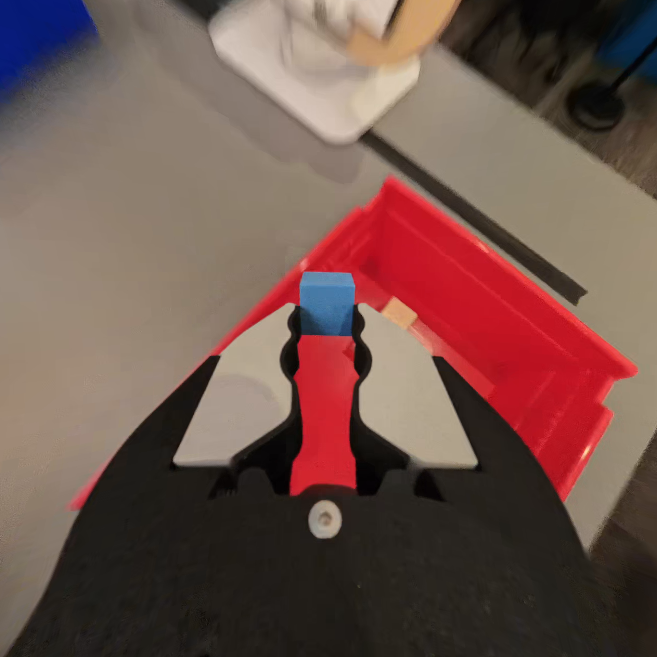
pixel (185,272) depth (from camera):
28.1 cm.
direct distance pixel (266,292)–pixel (245,140):
18.3 cm.
depth at pixel (158,35):
33.5 cm.
distance from camera to pixel (266,292):
28.3 cm.
nearer the camera, pixel (245,140) or pixel (400,563):
Pixel (400,563).
3D distance between pixel (185,272) and pixel (400,563):
30.0 cm.
